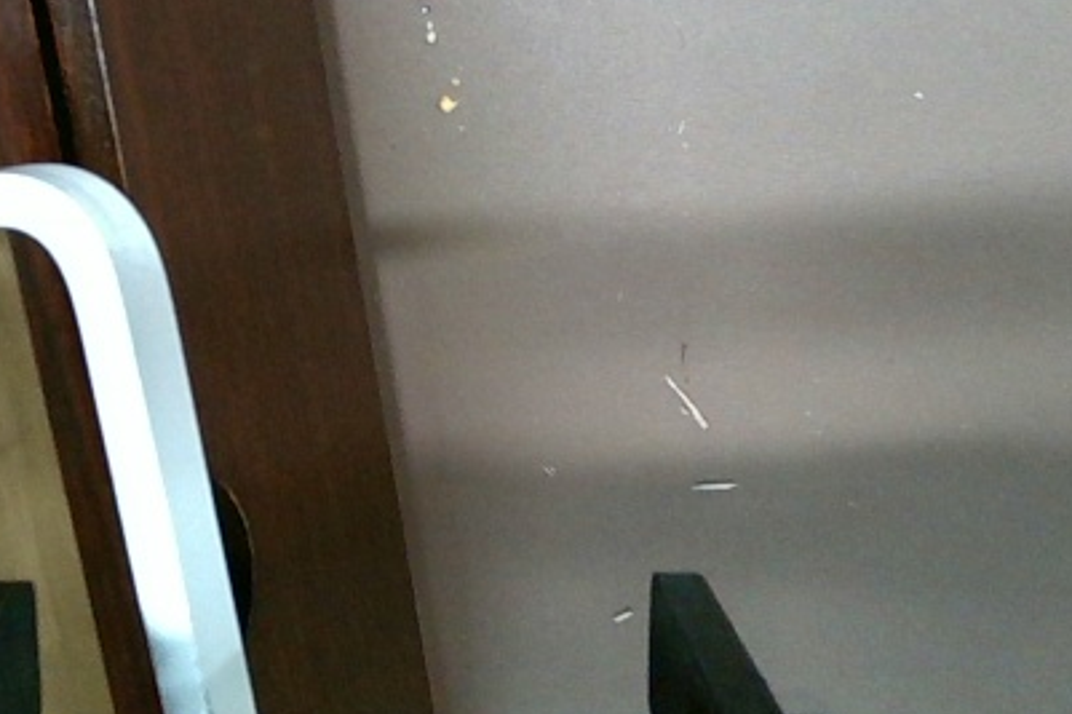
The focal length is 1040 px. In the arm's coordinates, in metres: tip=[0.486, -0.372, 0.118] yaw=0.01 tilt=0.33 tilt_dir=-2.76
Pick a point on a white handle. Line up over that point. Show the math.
White handle: pixel (62, 207)
Where the gripper would land: (514, 342)
Error right in the image ≈ -0.026 m
Error up in the image ≈ 0.067 m
Image right, in the arm's axes = (cos(yaw), sin(yaw)) = (cos(0.01), sin(0.01)) = (1.000, 0.010)
Image up, in the arm's axes = (-sin(yaw), cos(yaw)) = (-0.010, 1.000)
Move = error right × image right + error up × image up = -0.026 × (1.000, 0.010) + 0.067 × (-0.010, 1.000) = (-0.027, 0.067) m
Goal = tip + move = (0.486, -0.372) + (-0.027, 0.067) = (0.459, -0.305) m
Distance to move = √((-0.027)² + 0.067²) = 0.072 m
Already lined up (within 0.02 m)? 0.072 ≥ 0.02, so no
